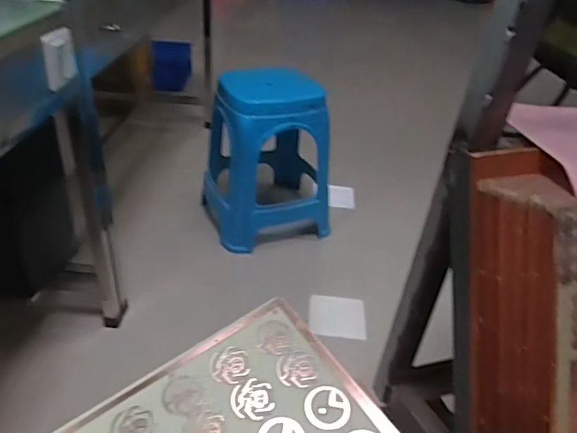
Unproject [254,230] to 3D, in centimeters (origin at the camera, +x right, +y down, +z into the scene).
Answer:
(-10.0, 4.0, 143.2)

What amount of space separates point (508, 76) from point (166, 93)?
7.237 feet

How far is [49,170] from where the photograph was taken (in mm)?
1063

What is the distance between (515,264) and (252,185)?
35.50 inches

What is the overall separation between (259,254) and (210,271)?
0.156 meters

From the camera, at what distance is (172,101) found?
7.748 feet

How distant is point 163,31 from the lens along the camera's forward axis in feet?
8.035

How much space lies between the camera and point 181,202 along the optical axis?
158.7 cm

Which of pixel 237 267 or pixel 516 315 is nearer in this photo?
pixel 516 315

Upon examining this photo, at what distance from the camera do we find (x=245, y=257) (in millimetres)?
1443

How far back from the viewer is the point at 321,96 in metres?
1.322

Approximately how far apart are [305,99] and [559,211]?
874 millimetres

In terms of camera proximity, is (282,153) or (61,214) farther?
(282,153)

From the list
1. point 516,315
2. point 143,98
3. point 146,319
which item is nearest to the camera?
point 516,315

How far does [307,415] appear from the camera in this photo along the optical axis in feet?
1.118

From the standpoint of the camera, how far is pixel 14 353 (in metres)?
1.090

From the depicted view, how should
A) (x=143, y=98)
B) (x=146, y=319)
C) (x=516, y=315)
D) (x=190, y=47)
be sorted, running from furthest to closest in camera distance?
(x=190, y=47)
(x=143, y=98)
(x=146, y=319)
(x=516, y=315)

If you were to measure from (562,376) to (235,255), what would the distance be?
99.9cm

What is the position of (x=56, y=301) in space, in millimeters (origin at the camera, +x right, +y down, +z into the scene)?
(-550, 202, 1145)

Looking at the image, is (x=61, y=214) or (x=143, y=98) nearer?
(x=61, y=214)

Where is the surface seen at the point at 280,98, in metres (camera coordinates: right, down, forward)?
(-0.022, -0.314, 1.318)

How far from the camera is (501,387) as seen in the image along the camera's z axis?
23.77 inches

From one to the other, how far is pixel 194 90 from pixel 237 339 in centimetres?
239.3
